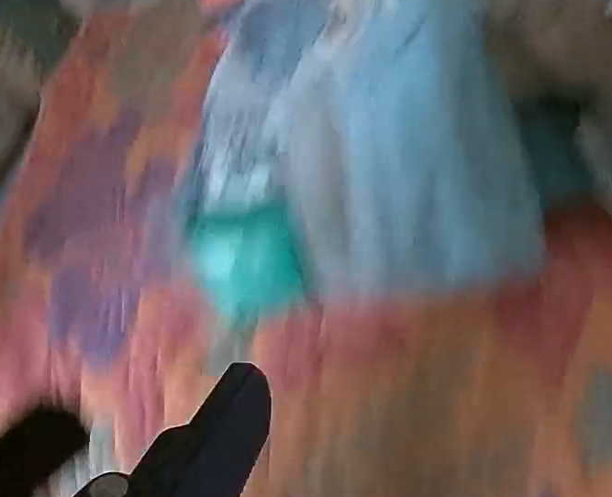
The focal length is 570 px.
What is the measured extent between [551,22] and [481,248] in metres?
0.068

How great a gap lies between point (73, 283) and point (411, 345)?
0.657 feet

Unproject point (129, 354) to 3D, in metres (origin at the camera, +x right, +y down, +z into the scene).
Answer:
(-0.078, 0.045, 0.235)

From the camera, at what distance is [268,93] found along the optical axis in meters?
0.203

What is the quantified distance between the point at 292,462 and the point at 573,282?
10.1 centimetres

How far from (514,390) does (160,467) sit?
0.095 meters

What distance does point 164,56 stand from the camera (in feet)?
1.181

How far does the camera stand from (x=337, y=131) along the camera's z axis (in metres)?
0.155

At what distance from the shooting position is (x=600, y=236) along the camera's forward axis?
145 mm

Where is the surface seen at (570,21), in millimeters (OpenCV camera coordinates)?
(71, -64, 136)

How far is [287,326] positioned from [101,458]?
10.6cm

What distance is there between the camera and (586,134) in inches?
5.56

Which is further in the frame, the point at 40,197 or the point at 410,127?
the point at 40,197

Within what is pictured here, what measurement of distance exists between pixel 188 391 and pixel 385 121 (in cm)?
12.5

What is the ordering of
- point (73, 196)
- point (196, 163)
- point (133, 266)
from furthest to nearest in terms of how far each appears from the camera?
point (73, 196)
point (133, 266)
point (196, 163)

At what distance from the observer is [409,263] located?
14.7 centimetres

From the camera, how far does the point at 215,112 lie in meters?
0.212

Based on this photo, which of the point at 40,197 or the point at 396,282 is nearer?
the point at 396,282

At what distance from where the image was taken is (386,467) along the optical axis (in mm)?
151

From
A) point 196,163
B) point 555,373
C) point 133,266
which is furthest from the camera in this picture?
point 133,266

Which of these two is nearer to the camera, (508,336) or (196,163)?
(508,336)

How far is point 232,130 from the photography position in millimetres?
206

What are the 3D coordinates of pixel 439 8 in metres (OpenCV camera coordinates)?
(0.033, -0.064, 0.138)
